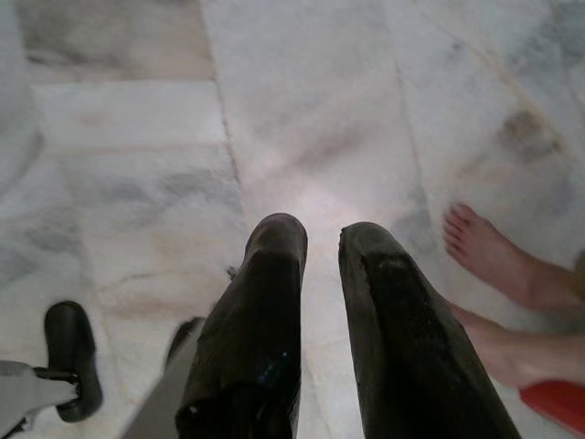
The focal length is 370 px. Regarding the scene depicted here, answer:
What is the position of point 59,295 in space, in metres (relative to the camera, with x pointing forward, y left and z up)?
(0.624, 0.391, -0.135)

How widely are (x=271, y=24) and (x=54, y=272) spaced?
1.871 feet

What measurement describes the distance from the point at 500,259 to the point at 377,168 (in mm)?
264

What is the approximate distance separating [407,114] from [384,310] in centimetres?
66.5

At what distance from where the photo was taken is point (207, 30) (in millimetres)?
650

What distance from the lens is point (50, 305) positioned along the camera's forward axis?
2.045 ft

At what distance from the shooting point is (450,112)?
0.670m

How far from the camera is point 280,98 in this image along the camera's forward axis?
65.4 centimetres

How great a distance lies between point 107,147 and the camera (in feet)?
2.088

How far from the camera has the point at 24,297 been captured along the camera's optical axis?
0.622 metres

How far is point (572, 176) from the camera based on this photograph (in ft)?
2.233

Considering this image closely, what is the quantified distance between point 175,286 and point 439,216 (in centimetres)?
48.5

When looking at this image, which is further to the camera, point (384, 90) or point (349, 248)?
point (384, 90)

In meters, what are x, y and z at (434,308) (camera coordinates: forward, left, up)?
(0.062, -0.024, -0.015)

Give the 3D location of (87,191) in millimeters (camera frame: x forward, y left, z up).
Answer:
(633, 349, 42)

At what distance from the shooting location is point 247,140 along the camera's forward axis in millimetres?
649

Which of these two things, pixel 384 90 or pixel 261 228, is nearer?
pixel 261 228

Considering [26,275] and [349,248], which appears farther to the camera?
[26,275]

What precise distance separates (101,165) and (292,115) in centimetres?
34.0

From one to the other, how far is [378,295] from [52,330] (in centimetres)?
70.0

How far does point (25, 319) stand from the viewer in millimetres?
621
